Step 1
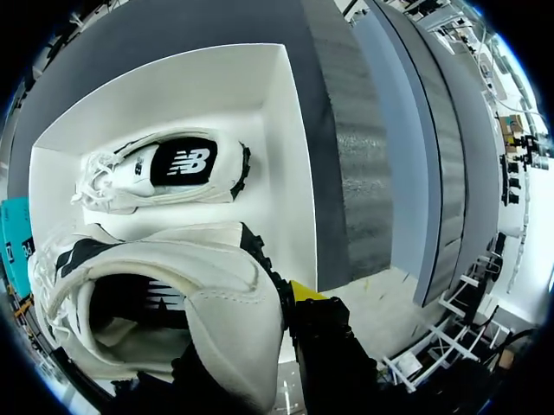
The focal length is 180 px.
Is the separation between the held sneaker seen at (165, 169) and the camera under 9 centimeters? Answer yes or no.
no
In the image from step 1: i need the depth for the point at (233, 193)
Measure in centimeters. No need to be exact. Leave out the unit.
24
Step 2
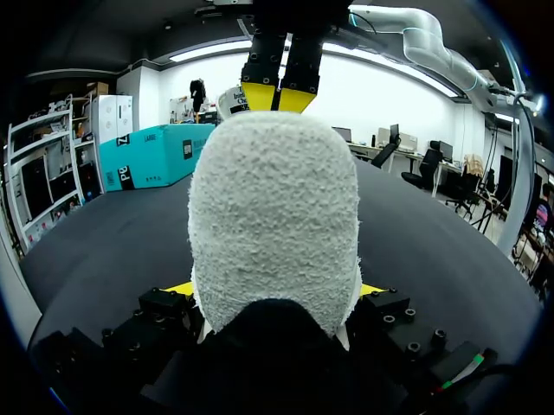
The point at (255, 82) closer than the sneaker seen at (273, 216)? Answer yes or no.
no
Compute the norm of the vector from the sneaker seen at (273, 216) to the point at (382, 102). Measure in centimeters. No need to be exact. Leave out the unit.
393
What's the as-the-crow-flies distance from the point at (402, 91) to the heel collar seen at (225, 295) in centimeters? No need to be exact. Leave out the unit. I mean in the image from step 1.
63
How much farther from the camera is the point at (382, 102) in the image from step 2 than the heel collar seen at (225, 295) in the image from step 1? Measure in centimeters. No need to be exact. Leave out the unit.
256
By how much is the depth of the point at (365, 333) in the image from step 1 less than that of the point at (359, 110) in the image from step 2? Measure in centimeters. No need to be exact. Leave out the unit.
133
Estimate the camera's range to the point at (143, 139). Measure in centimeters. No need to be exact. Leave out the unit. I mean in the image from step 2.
34
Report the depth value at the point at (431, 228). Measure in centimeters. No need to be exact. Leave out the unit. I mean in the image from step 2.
22
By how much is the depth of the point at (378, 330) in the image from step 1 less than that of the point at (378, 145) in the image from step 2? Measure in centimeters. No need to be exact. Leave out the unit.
127
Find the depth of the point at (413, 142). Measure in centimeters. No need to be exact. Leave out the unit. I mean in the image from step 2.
288
